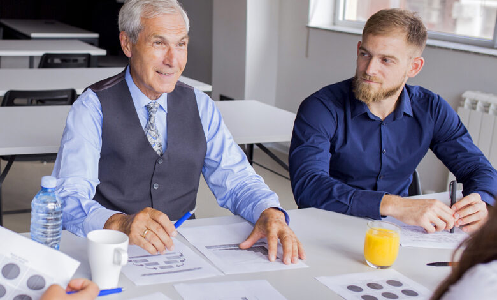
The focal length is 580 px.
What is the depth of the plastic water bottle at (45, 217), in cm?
129.9
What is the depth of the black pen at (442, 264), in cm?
140.2
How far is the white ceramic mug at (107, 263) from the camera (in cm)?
115.2
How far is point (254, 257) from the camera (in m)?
1.421
